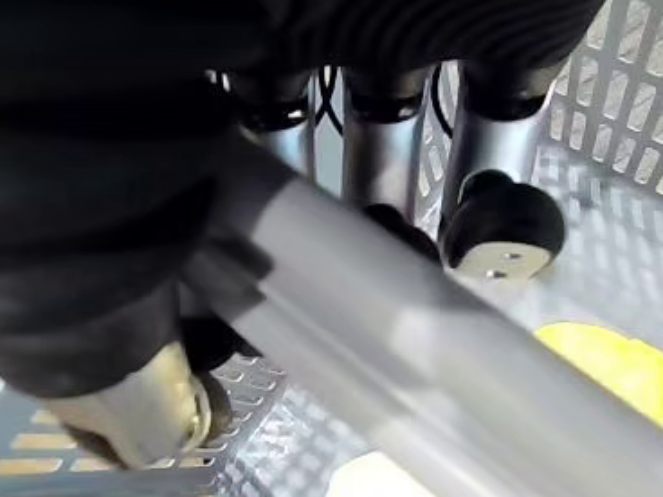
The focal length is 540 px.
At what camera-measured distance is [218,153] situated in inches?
2.63

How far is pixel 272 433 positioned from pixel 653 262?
24.7 cm

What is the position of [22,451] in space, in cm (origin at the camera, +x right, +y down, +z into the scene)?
(-13.3, 8.7, 21.6)

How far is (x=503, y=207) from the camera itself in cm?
11.8

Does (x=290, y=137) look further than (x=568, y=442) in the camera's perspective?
Yes

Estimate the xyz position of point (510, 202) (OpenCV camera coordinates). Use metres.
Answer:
(0.036, -0.009, 0.118)

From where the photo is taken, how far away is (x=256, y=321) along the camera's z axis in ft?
0.271

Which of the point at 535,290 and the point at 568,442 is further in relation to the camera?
the point at 535,290

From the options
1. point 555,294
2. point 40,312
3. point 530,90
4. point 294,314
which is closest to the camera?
point 40,312

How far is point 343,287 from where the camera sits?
0.076m

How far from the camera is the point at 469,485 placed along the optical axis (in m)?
0.076

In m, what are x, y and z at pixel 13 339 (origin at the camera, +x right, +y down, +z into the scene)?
(-0.037, 0.011, 0.060)

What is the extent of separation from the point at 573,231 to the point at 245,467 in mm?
252

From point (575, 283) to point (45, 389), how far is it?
31.6 cm

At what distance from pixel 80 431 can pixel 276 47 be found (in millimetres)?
63

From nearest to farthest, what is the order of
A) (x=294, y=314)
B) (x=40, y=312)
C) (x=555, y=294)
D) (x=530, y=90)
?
(x=40, y=312), (x=294, y=314), (x=530, y=90), (x=555, y=294)

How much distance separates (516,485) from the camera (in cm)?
7.4

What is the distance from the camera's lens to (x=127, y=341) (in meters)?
0.068

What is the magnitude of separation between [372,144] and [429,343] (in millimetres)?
60

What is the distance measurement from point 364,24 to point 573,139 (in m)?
0.296

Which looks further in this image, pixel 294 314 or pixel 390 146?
pixel 390 146

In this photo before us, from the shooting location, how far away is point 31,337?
6.1cm

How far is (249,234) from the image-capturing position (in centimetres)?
7.7
